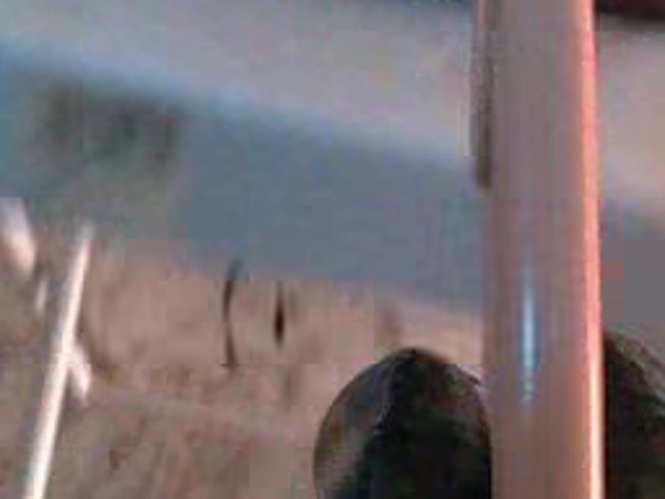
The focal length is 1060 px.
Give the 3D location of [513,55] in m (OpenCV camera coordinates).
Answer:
(0.013, -0.014, 0.076)

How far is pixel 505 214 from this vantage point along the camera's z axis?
0.235ft

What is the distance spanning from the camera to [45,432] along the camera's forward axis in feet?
2.465

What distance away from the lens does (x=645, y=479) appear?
0.214 feet

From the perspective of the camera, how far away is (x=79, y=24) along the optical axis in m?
0.184

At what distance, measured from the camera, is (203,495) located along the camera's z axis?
3.375 ft

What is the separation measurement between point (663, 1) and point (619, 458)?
207 millimetres

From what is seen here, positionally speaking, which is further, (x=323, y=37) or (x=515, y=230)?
(x=323, y=37)

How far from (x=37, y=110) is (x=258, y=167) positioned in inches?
1.42

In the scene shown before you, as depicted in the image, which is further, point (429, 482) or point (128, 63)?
point (128, 63)

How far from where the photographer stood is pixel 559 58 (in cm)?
7.5

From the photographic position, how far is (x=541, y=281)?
69 millimetres

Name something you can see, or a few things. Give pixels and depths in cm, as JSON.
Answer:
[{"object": "pink bar", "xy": [533, 217], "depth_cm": 7.1}]

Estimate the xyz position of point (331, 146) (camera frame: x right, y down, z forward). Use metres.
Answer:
(0.000, -0.016, 0.169)

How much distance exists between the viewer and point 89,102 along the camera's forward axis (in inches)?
6.77

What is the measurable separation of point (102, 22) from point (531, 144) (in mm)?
128
